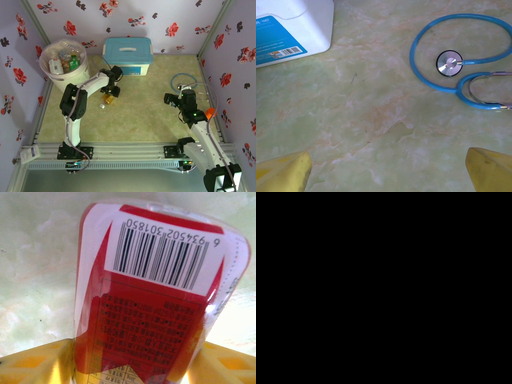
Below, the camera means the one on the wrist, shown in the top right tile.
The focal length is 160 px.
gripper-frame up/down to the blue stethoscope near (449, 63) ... 13 mm up
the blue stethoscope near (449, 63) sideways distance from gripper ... 107 mm to the right
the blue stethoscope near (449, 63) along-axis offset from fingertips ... 193 mm
